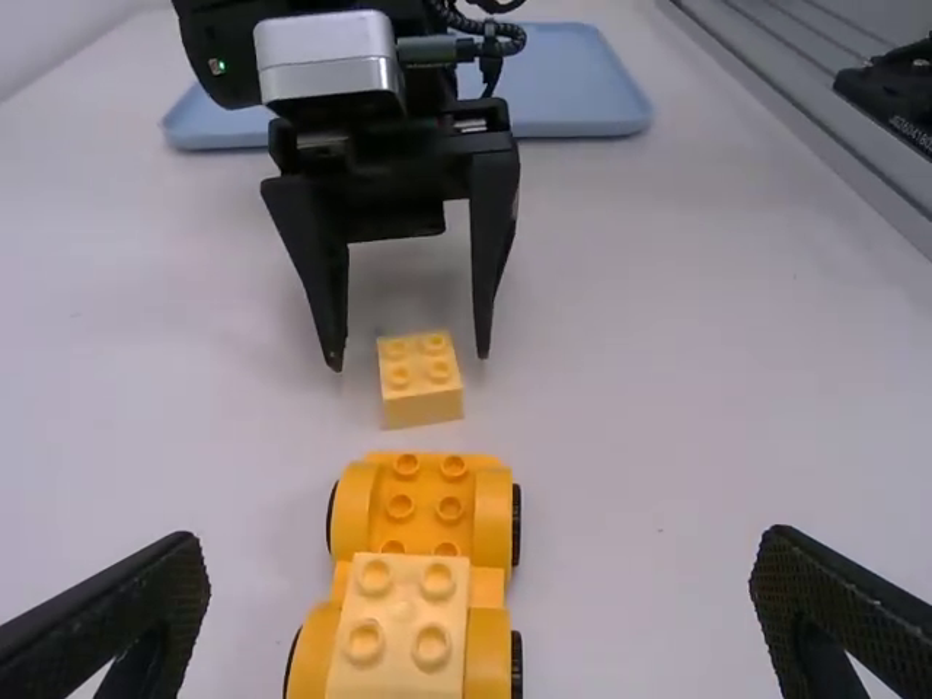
Horizontally, the black fitting @ column 893, row 99 is offset from the gripper to the right.
The depth of the black fitting @ column 893, row 99 is 35.4 cm.
Viewed through the wrist-mounted camera, the black fitting @ column 893, row 99 is displaced vertically from the gripper's boresight by 6.1 cm up.
